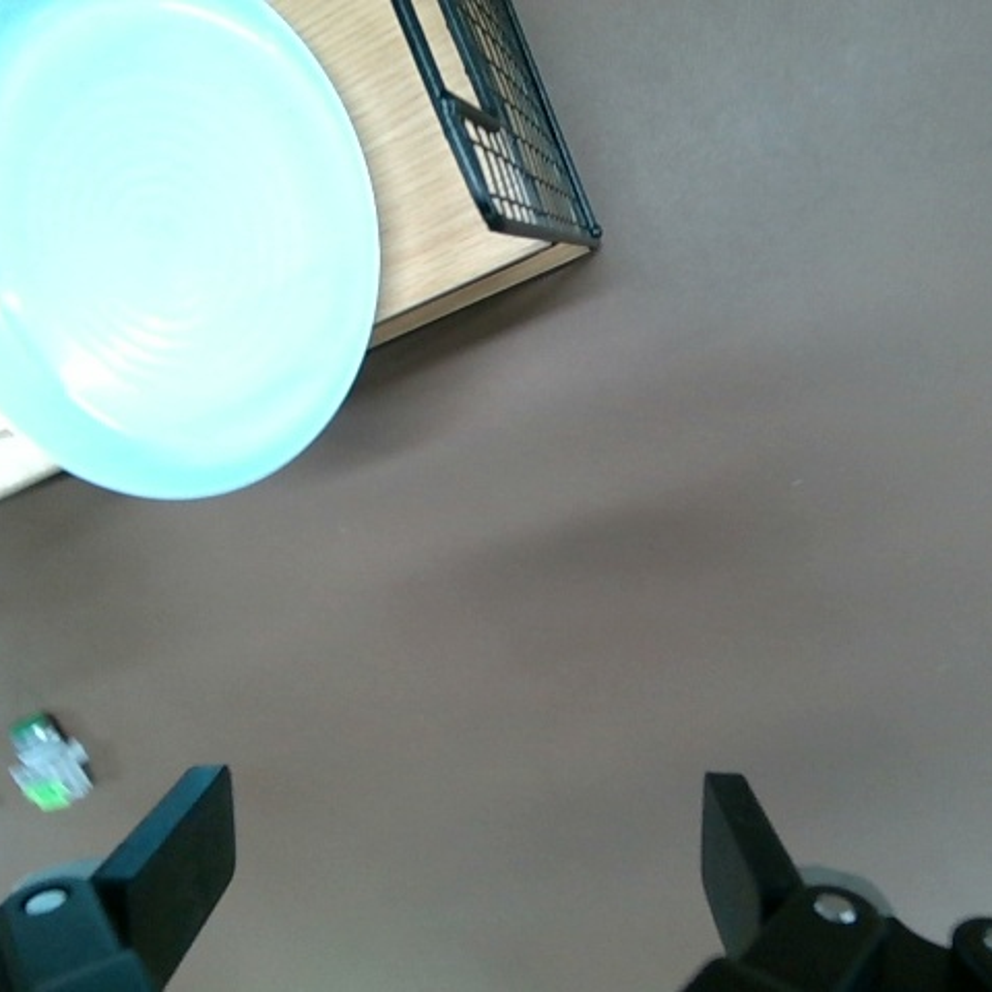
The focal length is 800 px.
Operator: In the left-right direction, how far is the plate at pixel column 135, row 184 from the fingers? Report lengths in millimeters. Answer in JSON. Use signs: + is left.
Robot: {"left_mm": 131}
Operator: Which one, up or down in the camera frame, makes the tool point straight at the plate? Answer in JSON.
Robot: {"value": "up"}
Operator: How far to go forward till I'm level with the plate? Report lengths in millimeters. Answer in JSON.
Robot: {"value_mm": 146}
